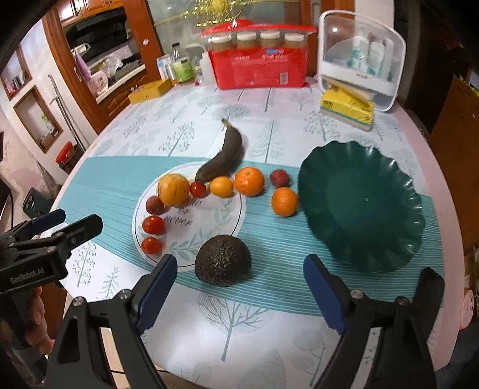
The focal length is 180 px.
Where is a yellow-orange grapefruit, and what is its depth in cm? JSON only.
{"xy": [173, 189], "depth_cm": 25.4}
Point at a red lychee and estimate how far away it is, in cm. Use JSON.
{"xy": [280, 177], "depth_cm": 26.3}
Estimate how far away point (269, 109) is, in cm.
41.0
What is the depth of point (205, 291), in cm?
21.6
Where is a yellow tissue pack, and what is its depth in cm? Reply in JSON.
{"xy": [347, 108], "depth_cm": 32.5}
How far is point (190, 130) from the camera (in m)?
0.402
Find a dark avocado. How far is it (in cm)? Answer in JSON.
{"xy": [223, 260], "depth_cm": 18.3}
